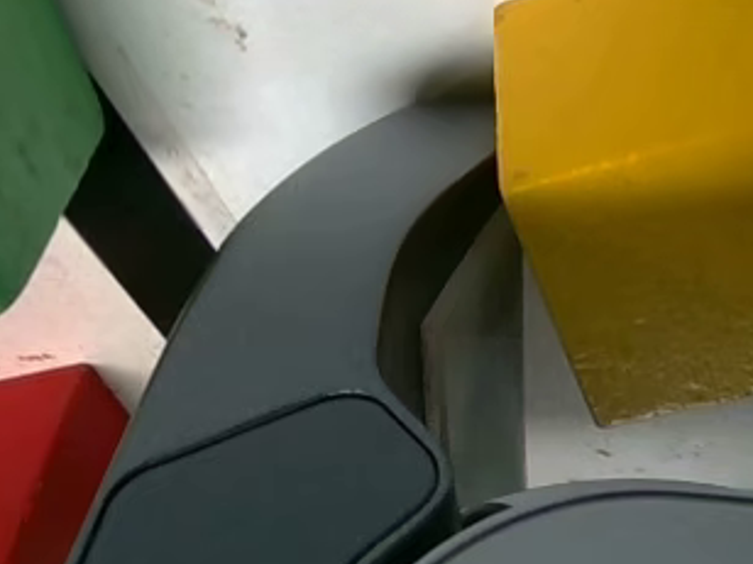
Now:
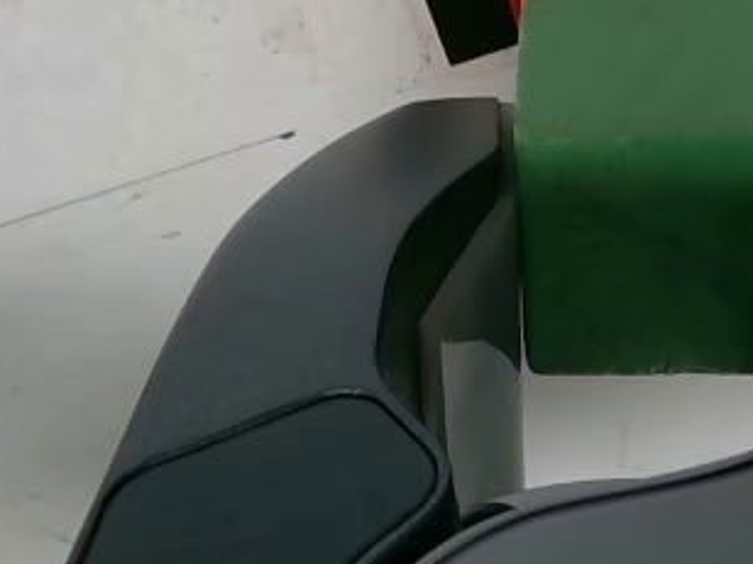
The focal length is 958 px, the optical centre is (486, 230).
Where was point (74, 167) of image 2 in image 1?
out of view
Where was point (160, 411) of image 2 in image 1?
on the gripper
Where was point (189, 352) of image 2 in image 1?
on the gripper
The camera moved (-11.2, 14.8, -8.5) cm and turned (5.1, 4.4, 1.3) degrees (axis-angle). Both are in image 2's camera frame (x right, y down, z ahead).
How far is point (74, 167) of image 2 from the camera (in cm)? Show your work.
Match in image 1: out of view, so can't triangulate
Estimated depth ≈ 28.6 cm
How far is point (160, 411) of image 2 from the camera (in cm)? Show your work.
Match in image 1: it moves with the camera, so can't triangulate
Estimated depth ≈ 7.7 cm
